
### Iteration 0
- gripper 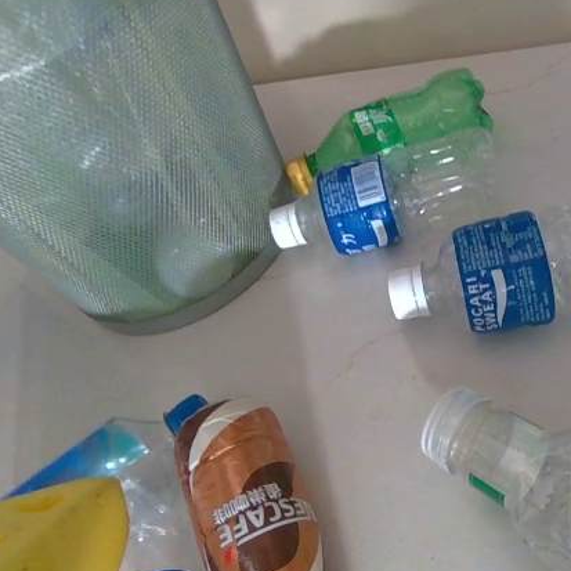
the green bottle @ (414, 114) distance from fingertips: 0.36 metres
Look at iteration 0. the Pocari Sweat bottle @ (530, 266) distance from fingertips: 0.22 metres

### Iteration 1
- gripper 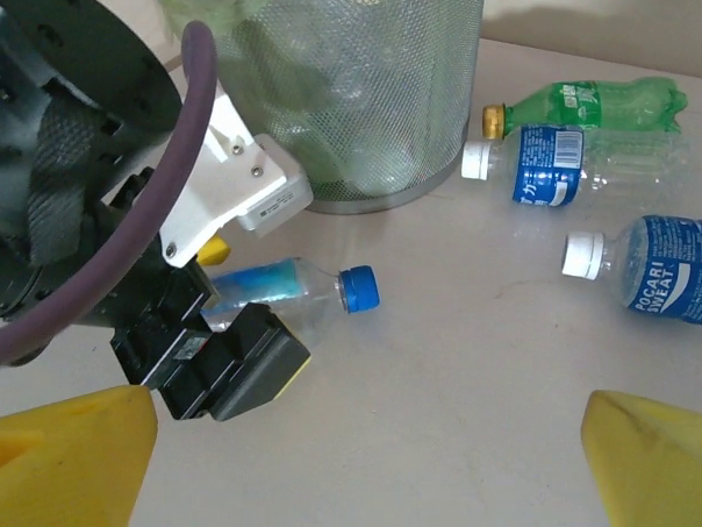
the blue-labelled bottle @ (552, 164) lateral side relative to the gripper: right
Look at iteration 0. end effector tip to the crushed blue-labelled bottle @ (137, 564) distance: 0.27 metres

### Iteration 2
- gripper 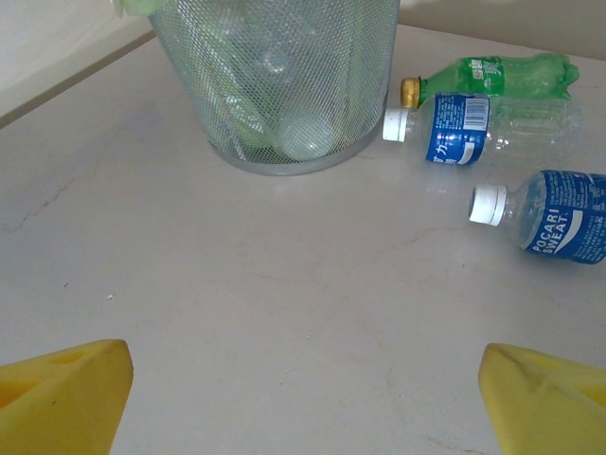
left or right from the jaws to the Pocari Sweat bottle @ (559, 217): right
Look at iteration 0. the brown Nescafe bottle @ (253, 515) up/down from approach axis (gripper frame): down by 0.12 metres

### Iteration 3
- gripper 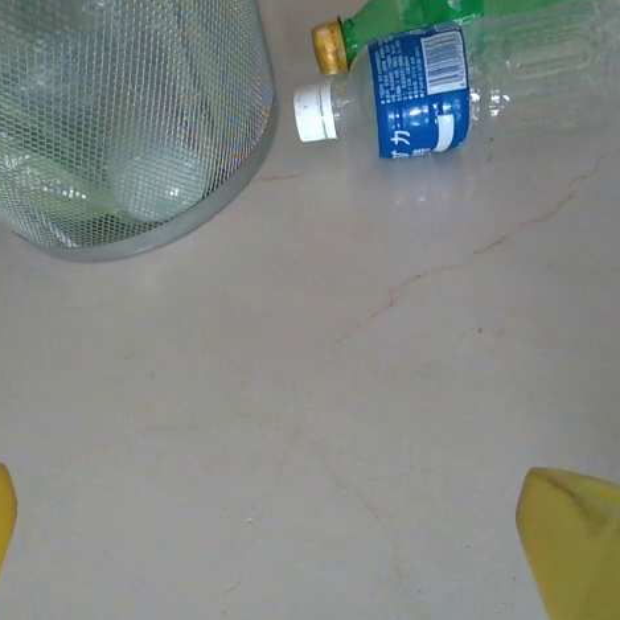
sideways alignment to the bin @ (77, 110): left by 0.09 metres
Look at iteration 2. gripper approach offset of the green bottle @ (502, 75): 0.31 metres
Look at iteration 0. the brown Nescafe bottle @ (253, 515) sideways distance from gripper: left by 0.05 metres
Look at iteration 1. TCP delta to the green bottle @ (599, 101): right by 0.19 metres, up by 0.01 metres, forward by 0.32 metres
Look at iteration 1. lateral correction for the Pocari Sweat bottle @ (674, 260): right
